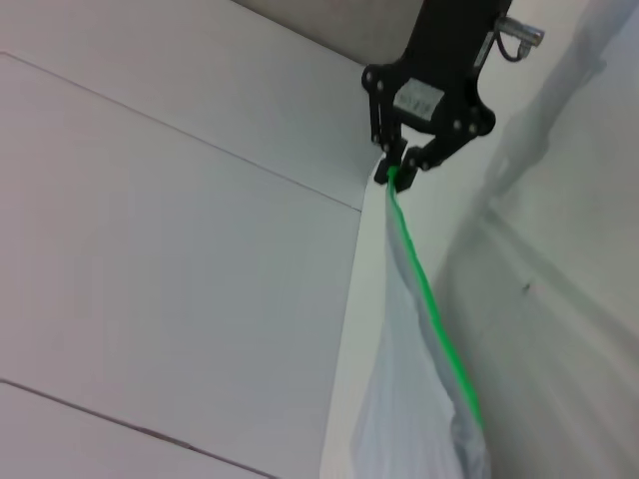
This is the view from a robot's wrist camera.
<question>how far the point at 245,276 from the point at 171,106
(in cm)</question>
<answer>roughly 28.5 centimetres</answer>
<question>How far is the point at 320,82 away from the point at 406,63? (in cm)</question>
<answer>Just about 68.6 centimetres.</answer>
<question>Of the point at 245,276 and the point at 171,106, which lies nearer to the camera?</question>
<answer>The point at 245,276 is nearer.</answer>
<question>Say whether the point at 43,69 is located less than 40 centimetres from the camera that shot this. Yes or no?</question>
<answer>no</answer>
<question>Between the point at 624,100 and the point at 320,82, what's closest to the camera?</question>
<answer>The point at 624,100 is nearer.</answer>
<question>Give me the depth of the point at 406,63. (in cm)</question>
<answer>Depth: 36.2 centimetres.</answer>
<question>Estimate the true distance between the point at 43,69 and the point at 97,113. (in cm)</question>
<answer>I get 9.1 centimetres.</answer>
<question>Under 100 centimetres from the camera, the point at 97,113? Yes or no?</question>
<answer>yes</answer>
